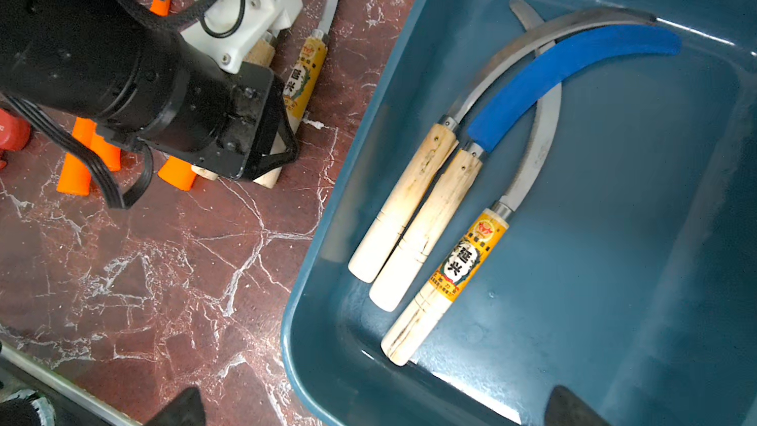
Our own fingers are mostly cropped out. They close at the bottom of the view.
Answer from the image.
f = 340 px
1. tool tip to the blue blade at (x=615, y=41), distance please
A: 0.288 m
B: 0.082 m
C: 0.154 m
D: 0.541 m
A
2. How far forward along the approach axis does the shallow dark teal plastic tray at (x=649, y=291) sit relative to the gripper's fingertips?
A: 0.131 m
B: 0.085 m
A
3. How far does the shallow dark teal plastic tray at (x=649, y=291) sit to either side of the jaws?
A: left 0.195 m
B: right 0.195 m
B
